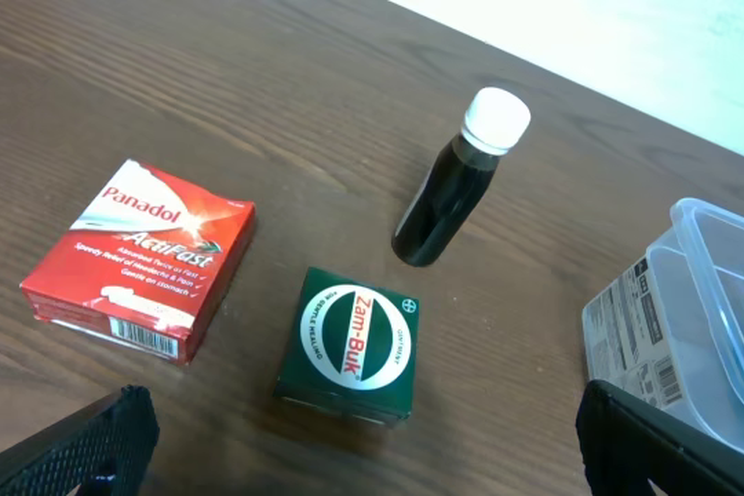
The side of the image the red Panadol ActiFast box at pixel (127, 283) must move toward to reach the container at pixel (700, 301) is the right.
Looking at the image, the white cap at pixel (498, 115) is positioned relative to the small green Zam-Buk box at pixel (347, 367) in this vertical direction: up.
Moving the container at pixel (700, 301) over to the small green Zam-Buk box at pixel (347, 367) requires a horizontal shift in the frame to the left.
